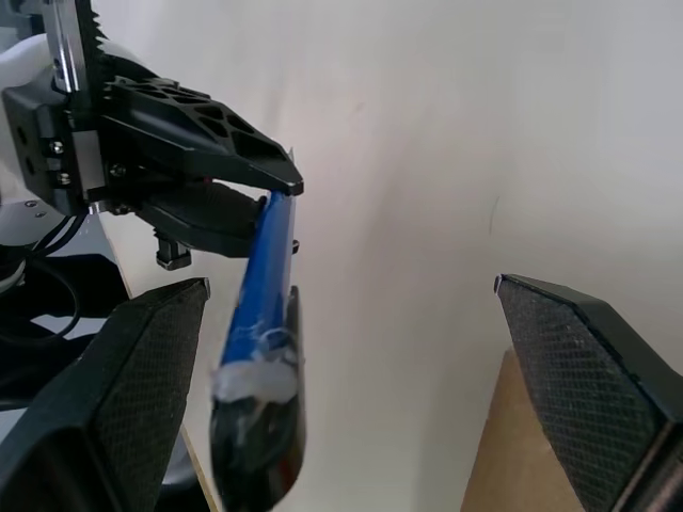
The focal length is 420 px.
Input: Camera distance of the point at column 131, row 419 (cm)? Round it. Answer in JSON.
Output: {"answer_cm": 6}
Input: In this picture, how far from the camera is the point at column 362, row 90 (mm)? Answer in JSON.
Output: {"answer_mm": 242}
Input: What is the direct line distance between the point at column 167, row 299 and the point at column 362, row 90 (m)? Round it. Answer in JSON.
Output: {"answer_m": 0.20}
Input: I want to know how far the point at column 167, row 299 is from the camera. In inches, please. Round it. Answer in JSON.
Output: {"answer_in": 3}
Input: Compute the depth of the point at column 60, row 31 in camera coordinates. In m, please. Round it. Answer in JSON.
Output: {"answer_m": 0.12}
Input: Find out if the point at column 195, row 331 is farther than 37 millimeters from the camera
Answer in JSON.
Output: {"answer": true}
